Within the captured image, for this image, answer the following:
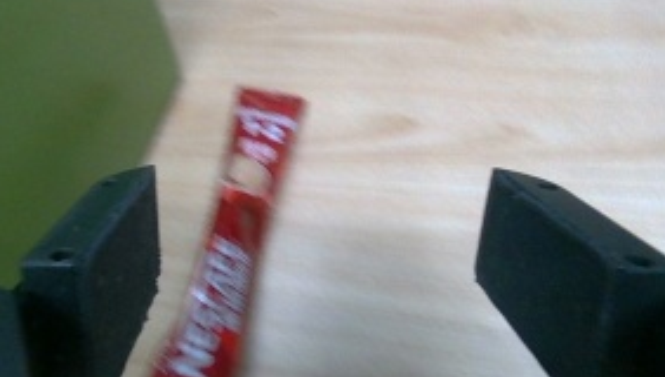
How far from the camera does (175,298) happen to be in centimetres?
15.4

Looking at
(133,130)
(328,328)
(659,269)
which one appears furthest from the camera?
(133,130)

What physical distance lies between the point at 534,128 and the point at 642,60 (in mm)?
56

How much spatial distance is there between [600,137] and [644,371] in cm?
12.7

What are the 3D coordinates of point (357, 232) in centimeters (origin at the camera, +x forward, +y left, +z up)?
(16.7, -0.7, -1.4)

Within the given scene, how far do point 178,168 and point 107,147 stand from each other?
0.031 meters

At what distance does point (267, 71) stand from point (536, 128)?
0.104m

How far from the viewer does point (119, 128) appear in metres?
0.163

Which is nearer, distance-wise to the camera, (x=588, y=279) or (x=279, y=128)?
(x=588, y=279)

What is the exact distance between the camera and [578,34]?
0.217m

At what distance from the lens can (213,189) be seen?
17.7 cm

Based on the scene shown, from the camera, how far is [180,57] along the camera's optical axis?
21.9 centimetres

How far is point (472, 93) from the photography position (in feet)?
0.659

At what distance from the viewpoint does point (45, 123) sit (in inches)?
4.94

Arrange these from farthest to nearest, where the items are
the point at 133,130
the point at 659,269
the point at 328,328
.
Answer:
the point at 133,130 > the point at 328,328 > the point at 659,269

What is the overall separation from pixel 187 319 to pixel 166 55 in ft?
0.348

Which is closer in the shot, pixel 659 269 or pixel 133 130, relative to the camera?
pixel 659 269

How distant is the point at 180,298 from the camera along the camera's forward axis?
0.154 m

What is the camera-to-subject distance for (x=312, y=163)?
18.3 cm

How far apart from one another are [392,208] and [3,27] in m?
0.122

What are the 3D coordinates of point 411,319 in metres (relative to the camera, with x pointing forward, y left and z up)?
(0.150, -0.022, -0.037)

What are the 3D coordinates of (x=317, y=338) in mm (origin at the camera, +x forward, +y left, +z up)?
(147, 5, -43)

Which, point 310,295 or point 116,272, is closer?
point 116,272
